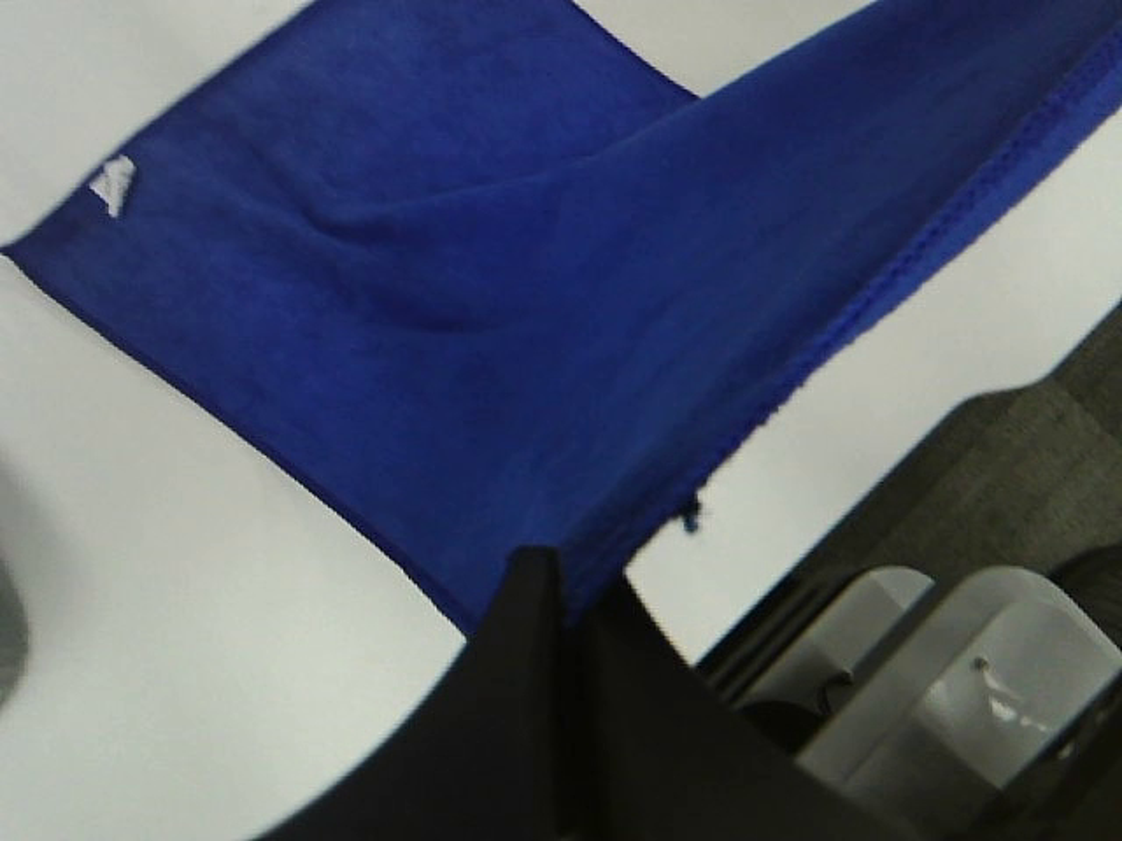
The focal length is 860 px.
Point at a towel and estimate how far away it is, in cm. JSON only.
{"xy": [440, 316], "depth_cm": 47.4}
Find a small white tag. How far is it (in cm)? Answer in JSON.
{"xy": [111, 184], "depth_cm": 47.8}
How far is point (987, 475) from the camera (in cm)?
133.9
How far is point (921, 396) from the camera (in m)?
0.494
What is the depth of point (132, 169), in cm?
48.1
